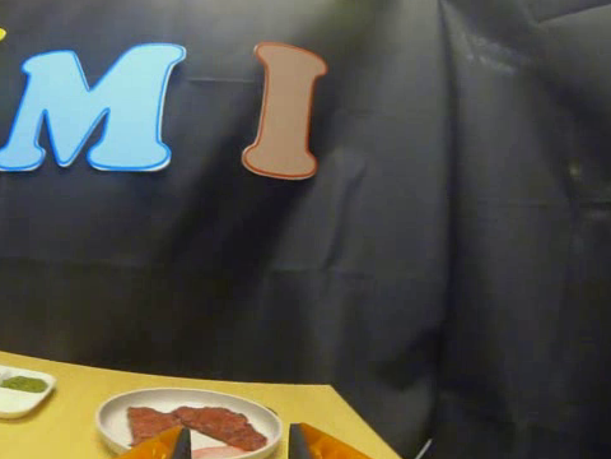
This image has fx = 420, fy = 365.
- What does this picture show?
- It shows a gripper's view of a table with dishes of food or food-like items, in front of a black backdrop decorated with big letters.
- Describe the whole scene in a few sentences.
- A yellowish tabletop holds a pale round dish with reddish-brown, meat-like pieces in it, and a small white dish with something green sits at the left edge. Behind the table hangs a creased black sheet with large cut-out letters on it, including an M and an I. The orange and dark tips of a gripper show at the bottom of the picture.
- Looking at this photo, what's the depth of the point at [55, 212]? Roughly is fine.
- 25 inches.
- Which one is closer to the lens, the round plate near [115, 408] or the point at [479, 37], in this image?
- The round plate near [115, 408].
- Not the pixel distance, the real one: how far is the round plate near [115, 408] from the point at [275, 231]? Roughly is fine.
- 17 inches.
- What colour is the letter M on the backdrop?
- Light blue with a darker blue outline
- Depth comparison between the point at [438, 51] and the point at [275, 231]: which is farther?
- The point at [438, 51].
